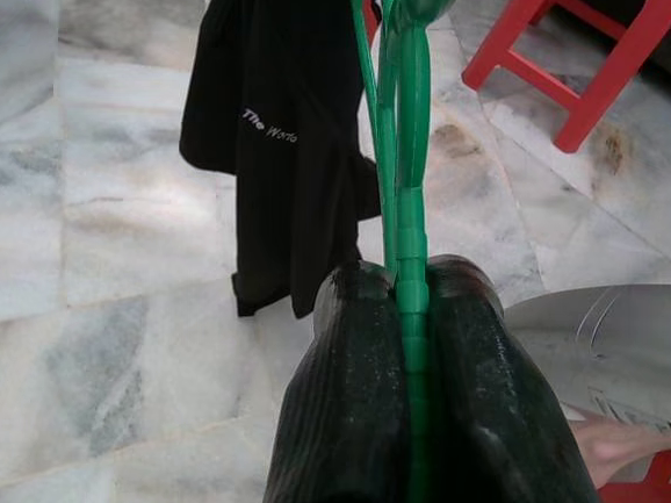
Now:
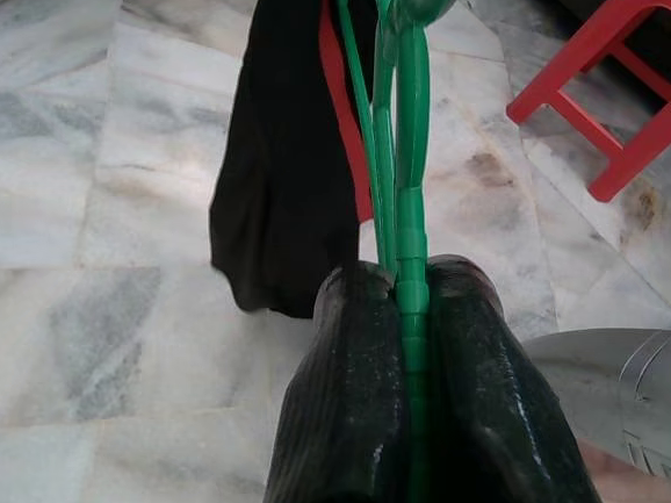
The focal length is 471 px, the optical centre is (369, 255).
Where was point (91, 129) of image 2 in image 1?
[51, 170]
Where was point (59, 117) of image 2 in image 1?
[18, 164]
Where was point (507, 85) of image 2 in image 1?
[459, 52]
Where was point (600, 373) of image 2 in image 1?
[560, 337]
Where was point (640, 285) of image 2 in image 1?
[617, 228]
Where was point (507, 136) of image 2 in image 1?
[467, 104]
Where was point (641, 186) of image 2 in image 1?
[605, 130]
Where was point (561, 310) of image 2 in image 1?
[544, 267]
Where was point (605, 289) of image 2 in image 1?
[584, 239]
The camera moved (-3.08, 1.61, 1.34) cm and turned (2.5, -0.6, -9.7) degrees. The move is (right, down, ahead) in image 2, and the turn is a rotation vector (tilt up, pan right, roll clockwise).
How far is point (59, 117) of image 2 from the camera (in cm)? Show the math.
In image 1: (18, 164)
Lens distortion: small
With the camera's turn undone = (18, 164) rotated by (-2.5, 0.6, 9.7) degrees = (47, 129)
Disparity in x = 47 − 59 = -12 px
Pixels from centre = 47 − 369 = -322 px
Depth = (focal length × move right − pixels from centre × move ahead) / disparity = (471 × (-3.08) − (-322) × 1.34) / (-12) = (-1450.68 − (-431.48)) / (-12) = -1019.2 / (-12) = 84.9 cm
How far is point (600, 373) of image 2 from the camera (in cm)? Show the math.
In image 1: (560, 337)
Lens distortion: small
With the camera's turn undone = (560, 337) rotated by (-2.5, 0.6, 9.7) degrees = (549, 391)
Disparity in x = 549 − 600 = -51 px
Pixels from centre = 549 − 369 = 180 px
Depth = (focal length × move right − pixels from centre × move ahead) / disparity = (471 × (-3.08) − 180 × 1.34) / (-51) = (-1450.68 − 241.2) / (-51) = -1691.88 / (-51) = 33.2 cm
